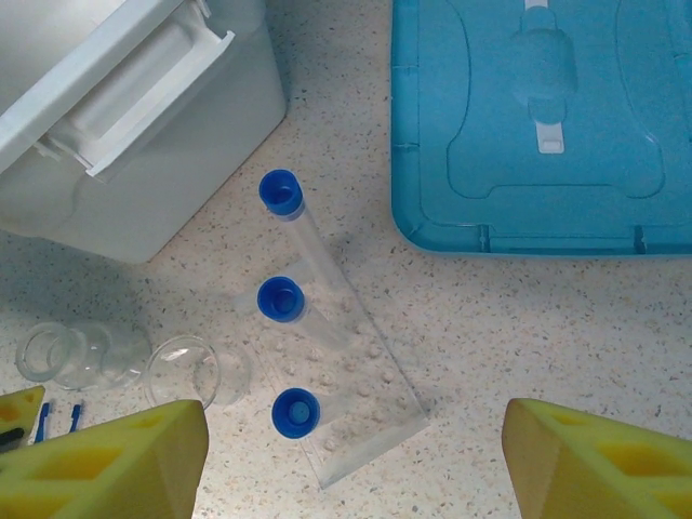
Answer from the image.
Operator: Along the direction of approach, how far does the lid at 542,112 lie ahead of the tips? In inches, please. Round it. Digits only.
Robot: 11
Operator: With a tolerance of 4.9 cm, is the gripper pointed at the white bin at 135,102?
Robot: No
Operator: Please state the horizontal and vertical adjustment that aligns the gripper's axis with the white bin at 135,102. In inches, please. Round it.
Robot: left 4, then up 2
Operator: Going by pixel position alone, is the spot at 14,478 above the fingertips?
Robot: No
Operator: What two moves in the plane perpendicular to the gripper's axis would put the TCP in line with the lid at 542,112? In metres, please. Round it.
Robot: right 0.15, then up 0.03
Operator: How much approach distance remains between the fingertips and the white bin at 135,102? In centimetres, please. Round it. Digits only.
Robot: 15
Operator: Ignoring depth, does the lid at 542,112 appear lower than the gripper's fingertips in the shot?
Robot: No
